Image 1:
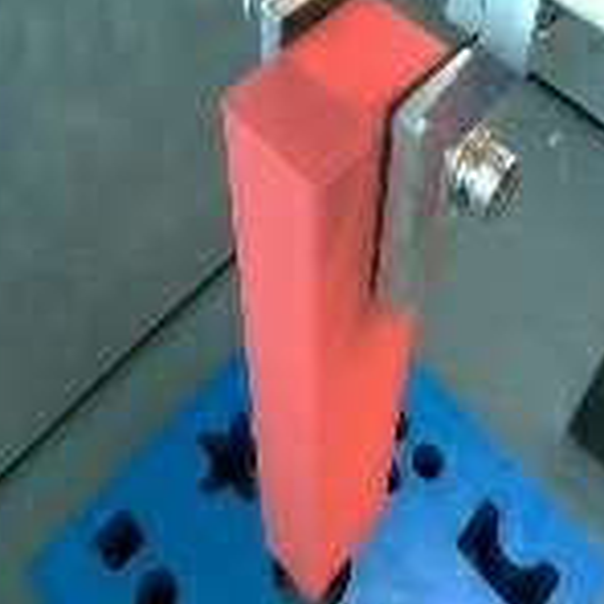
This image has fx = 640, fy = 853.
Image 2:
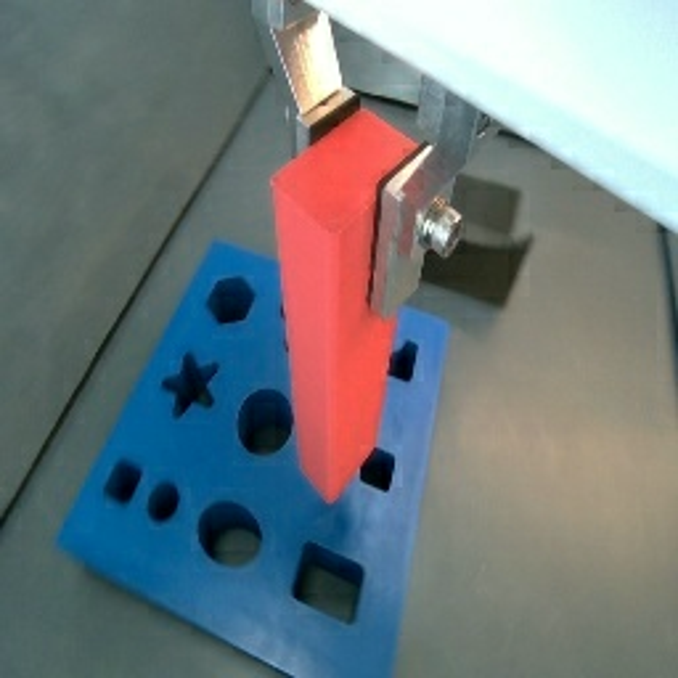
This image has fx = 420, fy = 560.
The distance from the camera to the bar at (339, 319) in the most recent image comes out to 14.1 cm.
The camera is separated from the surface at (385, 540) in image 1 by 34.6 cm.
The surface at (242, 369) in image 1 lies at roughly 39.9 cm from the camera.
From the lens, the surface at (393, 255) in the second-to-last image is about 13.7 cm away.
